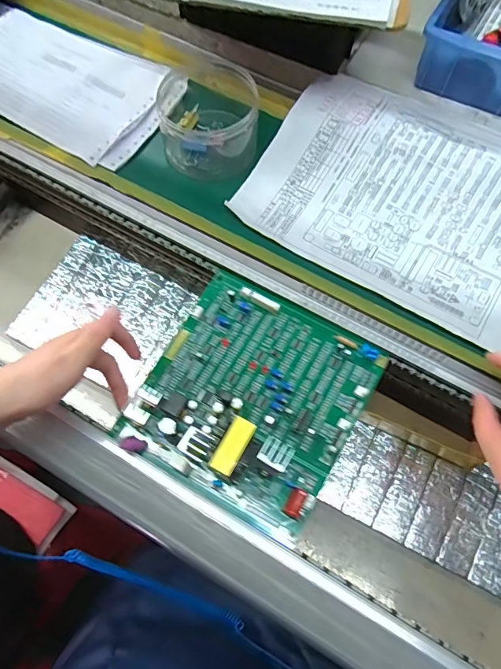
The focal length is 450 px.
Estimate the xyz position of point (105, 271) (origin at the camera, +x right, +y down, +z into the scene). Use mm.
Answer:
(-175, -74, 545)

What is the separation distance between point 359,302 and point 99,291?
0.305m

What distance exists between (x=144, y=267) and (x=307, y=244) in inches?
8.48

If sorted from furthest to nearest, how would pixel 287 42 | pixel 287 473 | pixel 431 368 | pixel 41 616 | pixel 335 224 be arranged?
pixel 41 616
pixel 287 42
pixel 335 224
pixel 431 368
pixel 287 473

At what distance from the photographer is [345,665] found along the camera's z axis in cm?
29.6

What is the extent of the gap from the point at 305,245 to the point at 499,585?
370mm

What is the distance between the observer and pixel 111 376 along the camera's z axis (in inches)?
14.78

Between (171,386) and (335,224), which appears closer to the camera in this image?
(171,386)

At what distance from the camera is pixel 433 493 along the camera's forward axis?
446 millimetres

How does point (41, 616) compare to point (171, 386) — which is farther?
point (41, 616)

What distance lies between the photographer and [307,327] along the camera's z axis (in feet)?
1.355

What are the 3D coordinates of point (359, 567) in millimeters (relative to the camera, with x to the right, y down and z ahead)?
(106, 228, 421)

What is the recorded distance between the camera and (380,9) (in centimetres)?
39.2

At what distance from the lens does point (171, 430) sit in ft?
1.126

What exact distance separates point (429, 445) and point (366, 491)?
8.3cm

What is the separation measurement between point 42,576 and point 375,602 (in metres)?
0.484

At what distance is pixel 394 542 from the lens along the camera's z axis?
42.8 centimetres

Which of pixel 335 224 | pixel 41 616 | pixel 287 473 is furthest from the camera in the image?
pixel 41 616

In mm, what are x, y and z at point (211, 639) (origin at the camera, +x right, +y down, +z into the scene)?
(-36, 285, 395)

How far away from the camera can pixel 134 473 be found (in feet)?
1.122

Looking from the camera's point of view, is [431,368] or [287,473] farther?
[431,368]

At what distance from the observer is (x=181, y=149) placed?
1.597ft

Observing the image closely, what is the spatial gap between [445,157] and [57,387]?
0.404 m
